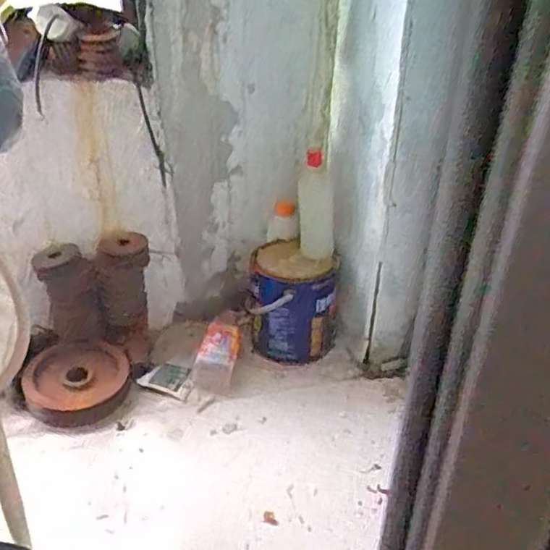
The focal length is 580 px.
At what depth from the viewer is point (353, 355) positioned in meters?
1.08

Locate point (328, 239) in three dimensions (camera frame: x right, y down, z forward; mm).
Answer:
(99, -66, 1067)

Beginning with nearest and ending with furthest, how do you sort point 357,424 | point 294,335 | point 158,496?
1. point 158,496
2. point 357,424
3. point 294,335

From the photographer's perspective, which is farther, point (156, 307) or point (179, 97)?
point (156, 307)

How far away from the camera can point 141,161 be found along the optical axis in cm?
99.6

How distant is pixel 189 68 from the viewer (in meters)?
0.96

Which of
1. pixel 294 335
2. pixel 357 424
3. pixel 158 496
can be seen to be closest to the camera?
pixel 158 496

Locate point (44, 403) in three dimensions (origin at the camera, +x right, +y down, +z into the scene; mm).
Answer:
(-370, 206, 929)

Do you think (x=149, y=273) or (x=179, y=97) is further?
(x=149, y=273)

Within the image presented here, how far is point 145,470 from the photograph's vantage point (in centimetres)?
86.4

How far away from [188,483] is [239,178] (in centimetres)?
53.8

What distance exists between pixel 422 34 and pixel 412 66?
0.151 feet

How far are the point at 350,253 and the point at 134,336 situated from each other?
1.366 ft

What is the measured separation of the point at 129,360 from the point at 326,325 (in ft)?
1.17

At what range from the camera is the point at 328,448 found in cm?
90.2

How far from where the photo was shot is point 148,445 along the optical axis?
89.5cm

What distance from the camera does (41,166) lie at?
0.96 meters

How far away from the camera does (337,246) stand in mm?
1064

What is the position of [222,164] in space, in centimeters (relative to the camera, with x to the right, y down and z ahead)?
(-9.5, -20.0, 105.0)

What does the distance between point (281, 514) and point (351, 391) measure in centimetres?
28.4

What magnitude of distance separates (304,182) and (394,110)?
8.48 inches

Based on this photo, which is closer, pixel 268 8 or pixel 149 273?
pixel 268 8

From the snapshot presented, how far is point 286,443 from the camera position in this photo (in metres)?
0.91
